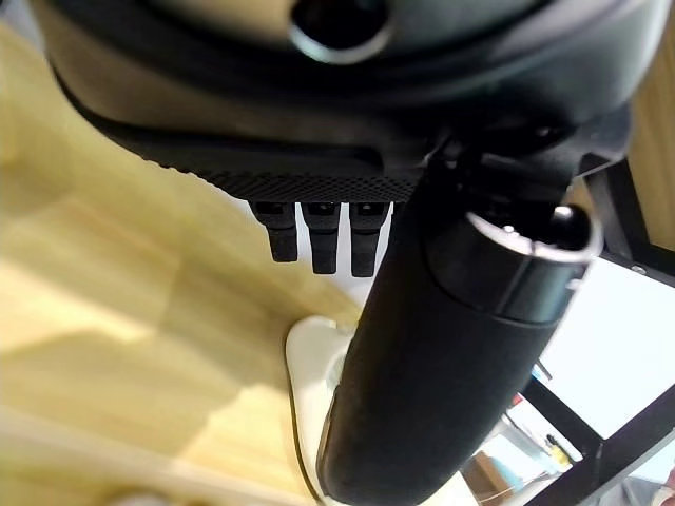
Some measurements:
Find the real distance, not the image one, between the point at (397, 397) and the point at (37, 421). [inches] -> approximately 5.7 in
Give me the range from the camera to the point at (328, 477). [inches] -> approximately 3.7 in
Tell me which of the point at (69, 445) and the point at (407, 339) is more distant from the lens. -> the point at (69, 445)
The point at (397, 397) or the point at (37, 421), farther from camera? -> the point at (37, 421)
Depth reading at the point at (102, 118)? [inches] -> approximately 2.2 in
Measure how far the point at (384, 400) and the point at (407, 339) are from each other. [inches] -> approximately 0.7 in
